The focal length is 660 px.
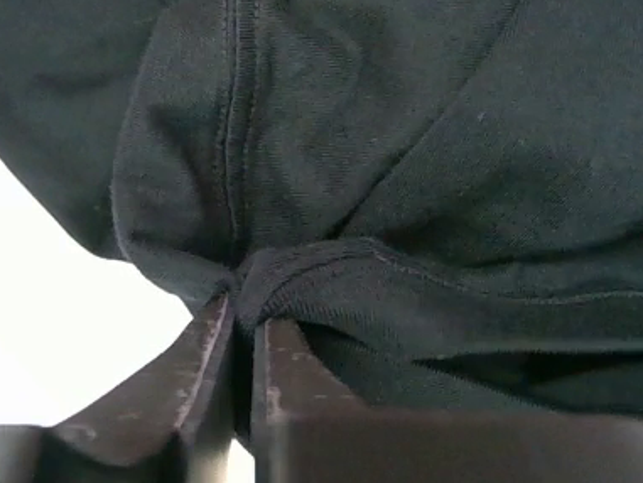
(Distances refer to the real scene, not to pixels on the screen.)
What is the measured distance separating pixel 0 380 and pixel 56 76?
0.433 feet

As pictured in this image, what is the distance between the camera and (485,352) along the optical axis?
0.457 ft

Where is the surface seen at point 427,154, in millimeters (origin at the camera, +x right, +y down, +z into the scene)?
(22, -18, 142)

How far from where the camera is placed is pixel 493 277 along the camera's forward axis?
15.2 cm

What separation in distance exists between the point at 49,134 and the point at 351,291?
0.136 m

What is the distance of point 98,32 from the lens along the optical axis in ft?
0.683

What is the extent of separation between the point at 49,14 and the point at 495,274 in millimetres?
160

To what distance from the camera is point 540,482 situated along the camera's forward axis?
1.32 inches

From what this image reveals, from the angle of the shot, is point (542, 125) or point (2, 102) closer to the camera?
point (542, 125)

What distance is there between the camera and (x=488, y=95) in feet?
0.461

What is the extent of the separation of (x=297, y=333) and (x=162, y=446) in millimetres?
46

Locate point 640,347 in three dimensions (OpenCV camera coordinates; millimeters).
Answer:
(69, 23, 148)

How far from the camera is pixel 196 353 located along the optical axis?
0.353 feet

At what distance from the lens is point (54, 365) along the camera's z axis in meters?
0.259

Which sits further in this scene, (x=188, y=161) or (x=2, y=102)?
(x=2, y=102)

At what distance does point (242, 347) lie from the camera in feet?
0.418

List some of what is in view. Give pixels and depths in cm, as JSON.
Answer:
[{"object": "black t-shirt", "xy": [444, 108], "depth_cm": 14.3}]
